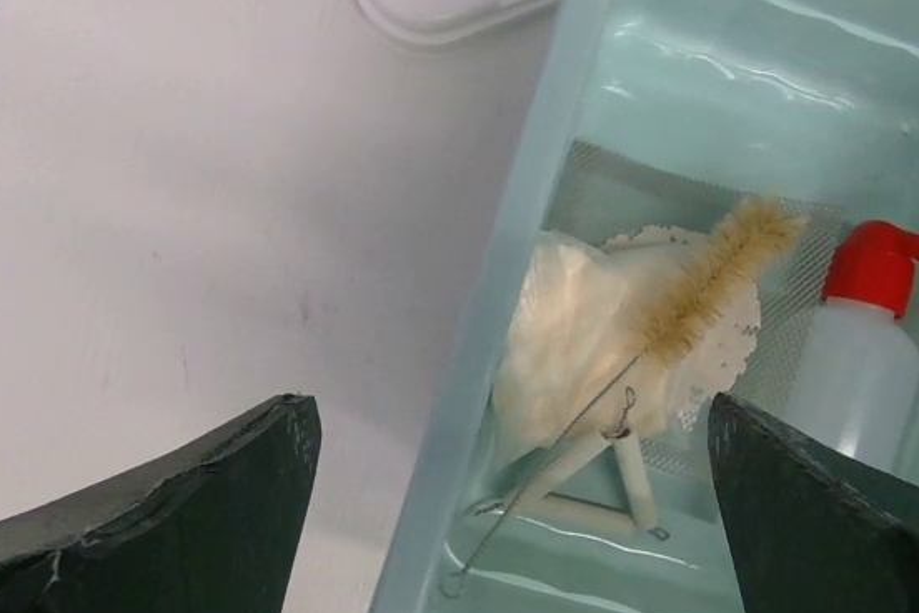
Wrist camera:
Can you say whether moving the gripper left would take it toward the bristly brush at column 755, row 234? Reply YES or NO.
NO

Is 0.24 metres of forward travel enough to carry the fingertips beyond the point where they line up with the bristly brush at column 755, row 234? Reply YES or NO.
YES

